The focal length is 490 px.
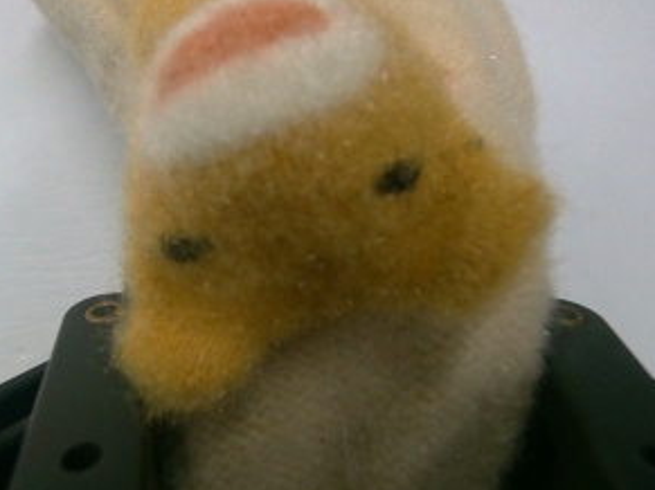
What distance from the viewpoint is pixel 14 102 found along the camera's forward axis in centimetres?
11.8

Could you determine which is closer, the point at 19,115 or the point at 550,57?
the point at 19,115

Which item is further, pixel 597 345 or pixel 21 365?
pixel 21 365

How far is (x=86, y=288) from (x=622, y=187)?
138 millimetres

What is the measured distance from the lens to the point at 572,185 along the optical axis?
0.13 meters

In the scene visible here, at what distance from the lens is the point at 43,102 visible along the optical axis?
4.68 inches

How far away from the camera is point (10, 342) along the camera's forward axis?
104mm

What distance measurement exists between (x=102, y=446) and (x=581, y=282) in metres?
0.12

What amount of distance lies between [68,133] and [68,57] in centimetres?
2.2

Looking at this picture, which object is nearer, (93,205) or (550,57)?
(93,205)

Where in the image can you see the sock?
(327,223)

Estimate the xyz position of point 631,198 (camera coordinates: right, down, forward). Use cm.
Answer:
(7.8, -1.2, 13.6)

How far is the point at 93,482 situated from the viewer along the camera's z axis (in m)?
0.05

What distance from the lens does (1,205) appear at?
0.11 meters

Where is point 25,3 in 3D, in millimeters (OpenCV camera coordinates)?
(-83, -67, 125)

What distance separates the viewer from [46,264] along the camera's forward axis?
109 millimetres

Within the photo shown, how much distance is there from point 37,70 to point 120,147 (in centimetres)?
3.2

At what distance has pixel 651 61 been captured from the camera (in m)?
0.15
